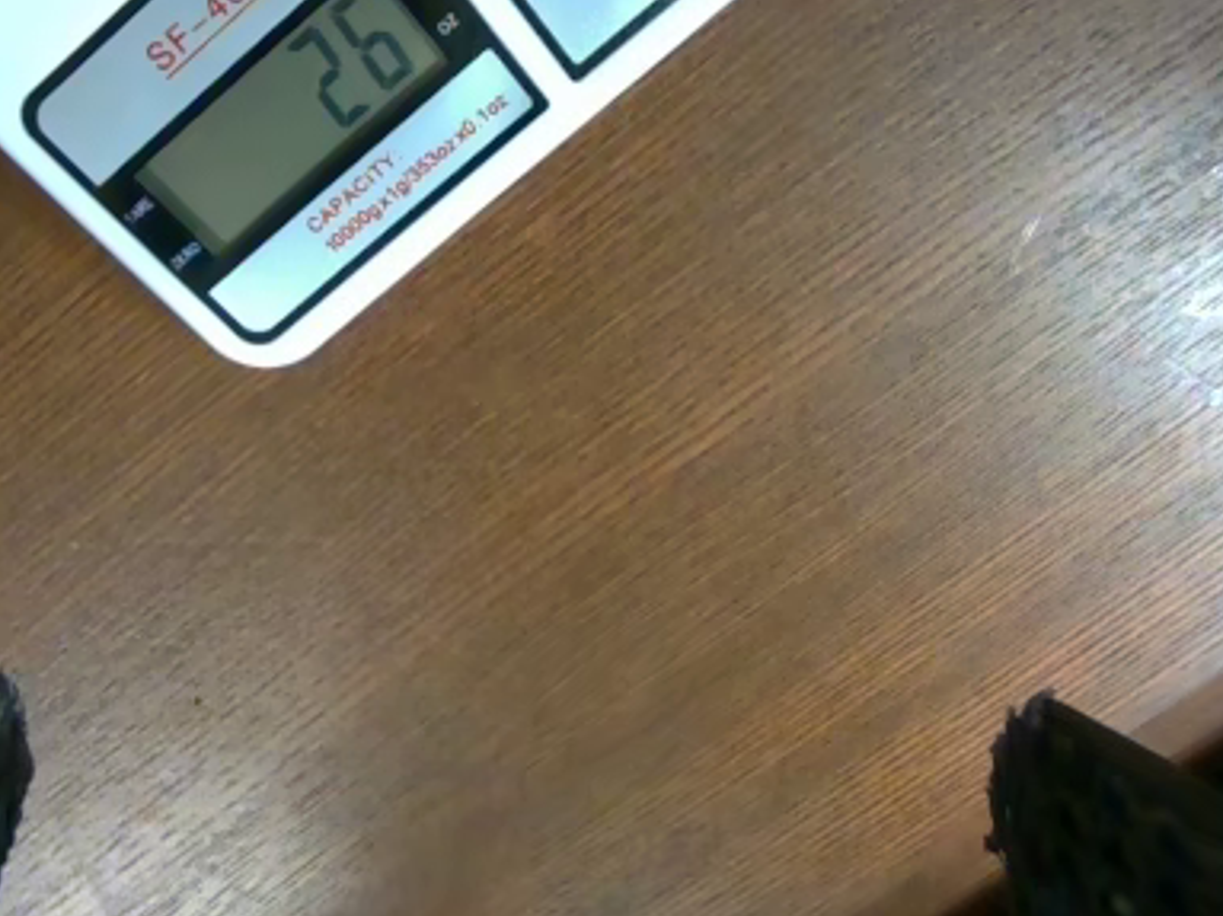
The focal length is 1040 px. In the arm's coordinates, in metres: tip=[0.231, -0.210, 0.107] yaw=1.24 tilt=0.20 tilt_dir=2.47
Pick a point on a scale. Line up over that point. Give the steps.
Scale: pixel (276, 14)
Going straight down, the gripper lands at: (486, 392)
Offset right in the picture ~ -0.034 m
Offset up in the picture ~ 0.071 m
Picture right, in the arm's axes = (cos(yaw), sin(yaw)) = (cos(1.24), sin(1.24)) = (0.325, 0.946)
Picture up, in the arm's axes = (-sin(yaw), cos(yaw)) = (-0.946, 0.325)
Move = offset right * picture right + offset up * picture up = -0.034 * (0.325, 0.946) + 0.071 * (-0.946, 0.325) = (-0.078, -0.009) m
Target = tip + move = (0.231, -0.210) + (-0.078, -0.009) = (0.153, -0.219) m
Distance to move = sqrt((-0.078)**2 + (-0.009)**2) = 0.079 m
Lined up to begin with (within 0.02 m)? 0.079 >= 0.02, so no
